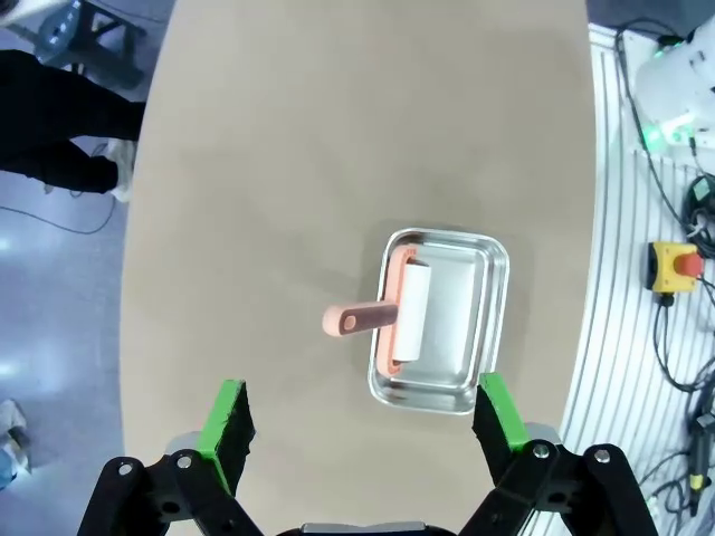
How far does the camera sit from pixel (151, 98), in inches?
~19.3 inches
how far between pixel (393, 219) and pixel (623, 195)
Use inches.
~16.4 inches
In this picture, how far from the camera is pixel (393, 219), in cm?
~45.6 centimetres
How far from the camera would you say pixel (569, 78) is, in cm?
~42.5 centimetres
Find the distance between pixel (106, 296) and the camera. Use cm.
~144.5 centimetres
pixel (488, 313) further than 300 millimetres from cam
yep
